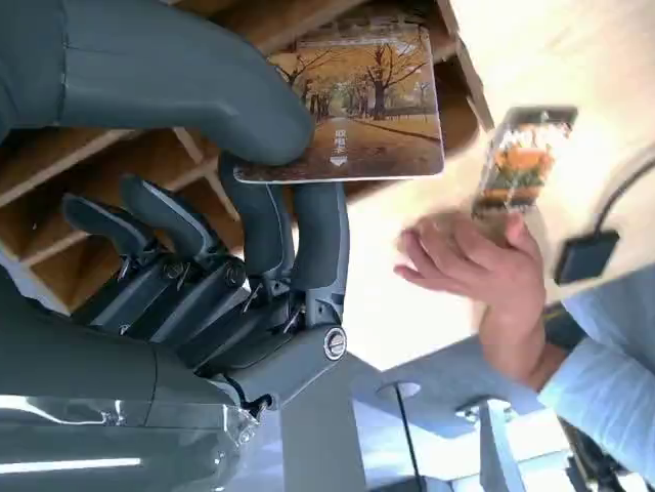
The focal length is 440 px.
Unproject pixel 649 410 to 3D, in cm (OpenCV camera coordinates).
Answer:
(34.8, 17.8, 46.2)

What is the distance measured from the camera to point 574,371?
1.548 ft

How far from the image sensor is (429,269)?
1.242 ft

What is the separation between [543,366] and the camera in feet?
1.579

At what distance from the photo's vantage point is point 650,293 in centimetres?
54.7

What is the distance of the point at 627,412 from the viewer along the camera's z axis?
0.462m

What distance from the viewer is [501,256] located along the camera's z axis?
35.6 centimetres

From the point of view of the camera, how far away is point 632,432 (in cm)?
45.9

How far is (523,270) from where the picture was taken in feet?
1.201

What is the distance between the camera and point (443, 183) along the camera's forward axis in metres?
0.358
